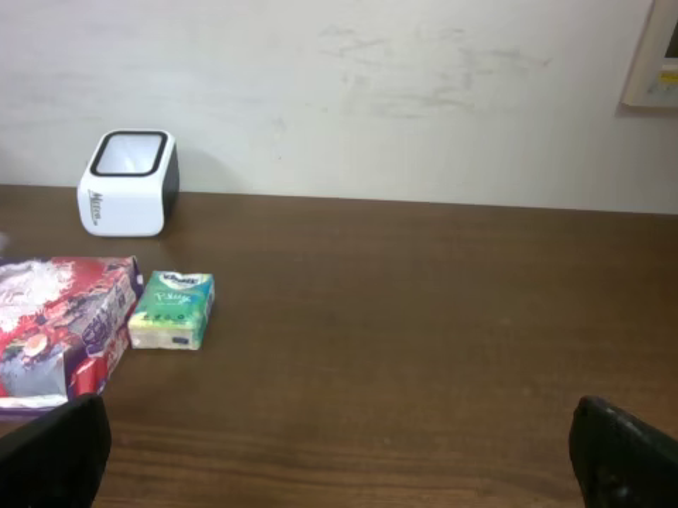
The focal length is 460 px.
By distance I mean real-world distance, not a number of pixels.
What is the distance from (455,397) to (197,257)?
0.964 feet

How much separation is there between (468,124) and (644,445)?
0.56 meters

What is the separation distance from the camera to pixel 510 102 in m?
0.57

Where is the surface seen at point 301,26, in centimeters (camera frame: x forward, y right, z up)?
(53.6, -4.4, 26.8)

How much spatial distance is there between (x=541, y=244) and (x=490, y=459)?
0.33 metres

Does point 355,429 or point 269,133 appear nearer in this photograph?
point 355,429

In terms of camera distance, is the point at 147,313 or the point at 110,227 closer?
the point at 147,313

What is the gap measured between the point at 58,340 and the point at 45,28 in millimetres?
458

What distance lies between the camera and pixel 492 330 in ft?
1.30

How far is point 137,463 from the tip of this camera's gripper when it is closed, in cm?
22.9

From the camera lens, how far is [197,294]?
370 mm

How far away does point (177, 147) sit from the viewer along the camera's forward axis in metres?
0.61

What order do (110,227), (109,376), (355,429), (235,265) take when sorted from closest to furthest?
1. (355,429)
2. (109,376)
3. (235,265)
4. (110,227)

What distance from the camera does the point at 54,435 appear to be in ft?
0.26

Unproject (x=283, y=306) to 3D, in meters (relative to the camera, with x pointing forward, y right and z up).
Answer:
(0.411, -0.050, -0.047)

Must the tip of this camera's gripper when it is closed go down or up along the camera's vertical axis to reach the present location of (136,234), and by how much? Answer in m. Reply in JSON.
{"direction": "up", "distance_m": 0.056}

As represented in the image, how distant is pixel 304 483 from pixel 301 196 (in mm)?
428

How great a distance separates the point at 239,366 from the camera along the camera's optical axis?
1.127 ft

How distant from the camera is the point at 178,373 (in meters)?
0.33

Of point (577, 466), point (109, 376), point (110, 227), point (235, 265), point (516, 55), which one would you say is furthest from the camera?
point (516, 55)

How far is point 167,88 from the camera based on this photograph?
57.2cm

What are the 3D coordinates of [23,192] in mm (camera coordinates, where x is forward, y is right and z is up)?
(608, -425, 83)

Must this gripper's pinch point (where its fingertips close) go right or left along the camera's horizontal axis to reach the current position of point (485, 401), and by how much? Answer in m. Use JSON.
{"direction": "right", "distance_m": 0.104}

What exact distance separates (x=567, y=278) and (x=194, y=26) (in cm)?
50.9

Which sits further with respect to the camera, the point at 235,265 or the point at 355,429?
the point at 235,265

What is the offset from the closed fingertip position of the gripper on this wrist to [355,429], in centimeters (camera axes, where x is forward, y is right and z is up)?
(20.3, 1.2, -8.0)

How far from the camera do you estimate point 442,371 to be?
13.71 inches
